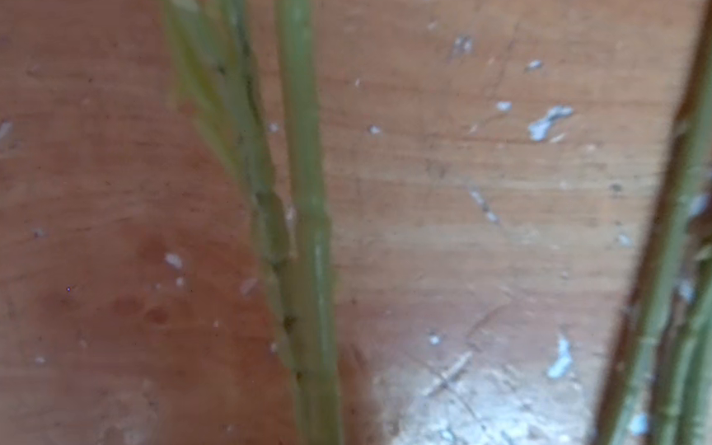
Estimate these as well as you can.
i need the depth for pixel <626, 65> 10.6 centimeters.
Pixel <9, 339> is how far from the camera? 9.9 centimeters.
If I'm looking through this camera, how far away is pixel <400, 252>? 10.6 centimeters.
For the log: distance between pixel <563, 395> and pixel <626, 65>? 6.2 centimeters.
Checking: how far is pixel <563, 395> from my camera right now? 11.6 centimeters.
